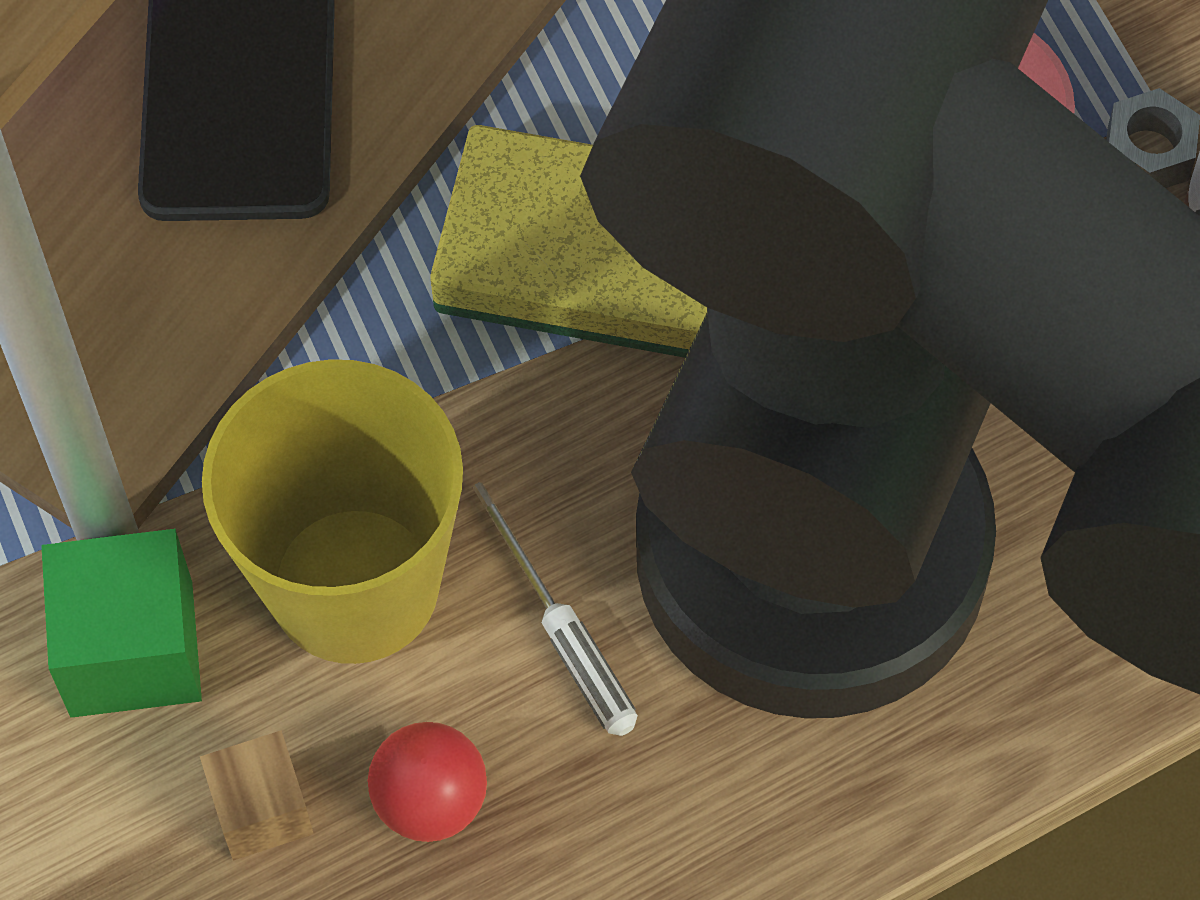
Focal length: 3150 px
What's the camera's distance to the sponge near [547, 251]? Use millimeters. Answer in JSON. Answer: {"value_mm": 1135}
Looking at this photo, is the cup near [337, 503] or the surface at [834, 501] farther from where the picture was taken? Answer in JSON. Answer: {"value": "cup near [337, 503]"}
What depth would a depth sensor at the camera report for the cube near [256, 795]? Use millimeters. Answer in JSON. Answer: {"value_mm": 1043}
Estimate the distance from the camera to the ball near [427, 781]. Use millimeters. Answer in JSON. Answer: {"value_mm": 1034}
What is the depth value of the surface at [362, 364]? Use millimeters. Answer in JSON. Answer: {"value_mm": 1043}
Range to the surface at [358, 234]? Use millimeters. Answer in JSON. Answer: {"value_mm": 1153}
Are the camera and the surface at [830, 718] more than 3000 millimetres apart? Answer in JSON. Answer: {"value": false}
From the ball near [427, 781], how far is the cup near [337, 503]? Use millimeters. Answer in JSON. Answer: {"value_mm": 123}
